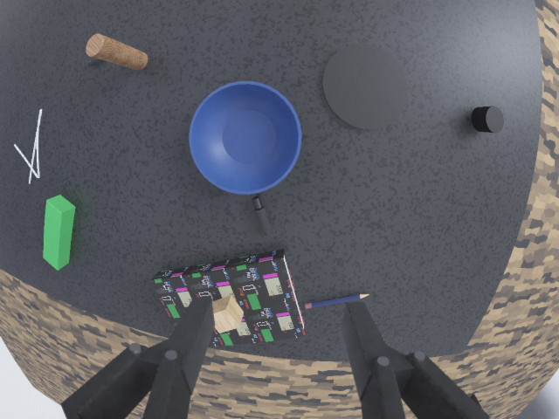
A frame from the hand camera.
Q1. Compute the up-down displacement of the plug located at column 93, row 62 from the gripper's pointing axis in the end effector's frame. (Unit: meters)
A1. up by 0.202 metres

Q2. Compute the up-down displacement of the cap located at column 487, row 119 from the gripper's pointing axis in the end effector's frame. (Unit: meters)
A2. up by 0.121 metres

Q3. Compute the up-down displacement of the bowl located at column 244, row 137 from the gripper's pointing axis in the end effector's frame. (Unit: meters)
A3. up by 0.081 metres

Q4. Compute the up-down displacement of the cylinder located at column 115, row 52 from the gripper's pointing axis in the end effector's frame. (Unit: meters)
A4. up by 0.181 metres

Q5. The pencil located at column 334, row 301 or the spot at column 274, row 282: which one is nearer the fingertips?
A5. the spot at column 274, row 282

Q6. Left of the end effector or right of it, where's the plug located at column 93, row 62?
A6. left

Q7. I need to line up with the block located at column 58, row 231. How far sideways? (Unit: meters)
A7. left by 0.339 metres

